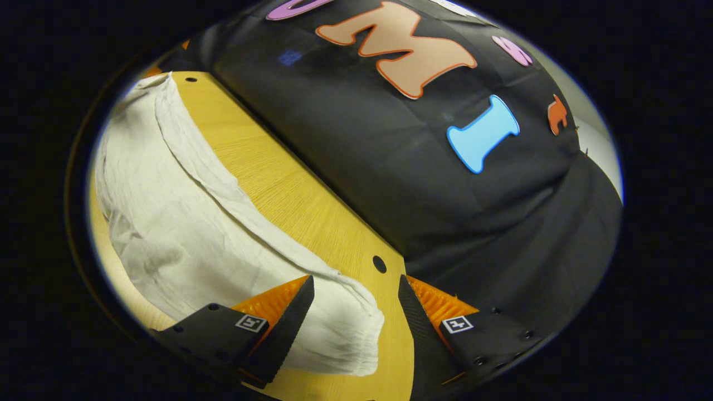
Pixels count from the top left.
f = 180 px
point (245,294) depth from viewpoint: 5.6 inches.
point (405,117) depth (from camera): 14.9 inches.
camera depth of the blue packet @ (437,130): Not in frame.
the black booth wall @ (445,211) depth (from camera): 19.1 inches.
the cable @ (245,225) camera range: Not in frame.
